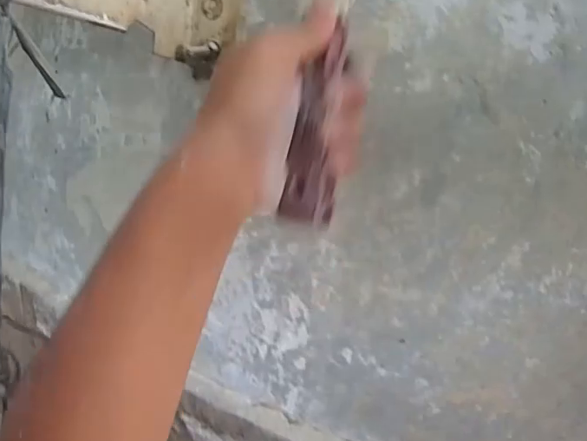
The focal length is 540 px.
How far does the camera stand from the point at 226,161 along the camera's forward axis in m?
0.240

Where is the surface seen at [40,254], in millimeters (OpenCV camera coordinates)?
(-282, 44, 546)

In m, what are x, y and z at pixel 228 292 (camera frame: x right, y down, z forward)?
(-0.054, 0.059, 0.434)

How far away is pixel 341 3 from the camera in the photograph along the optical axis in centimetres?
26.7

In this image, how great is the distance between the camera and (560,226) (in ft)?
0.979

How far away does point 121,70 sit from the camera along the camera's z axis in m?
0.406

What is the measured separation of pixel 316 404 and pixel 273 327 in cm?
8.1

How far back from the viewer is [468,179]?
31.5 centimetres

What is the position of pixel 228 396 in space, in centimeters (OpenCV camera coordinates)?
(-6.0, 16.1, 46.7)

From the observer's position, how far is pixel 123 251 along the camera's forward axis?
23.8cm

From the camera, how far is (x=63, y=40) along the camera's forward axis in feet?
1.394

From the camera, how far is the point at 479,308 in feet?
1.120

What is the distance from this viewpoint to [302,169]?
26.7cm
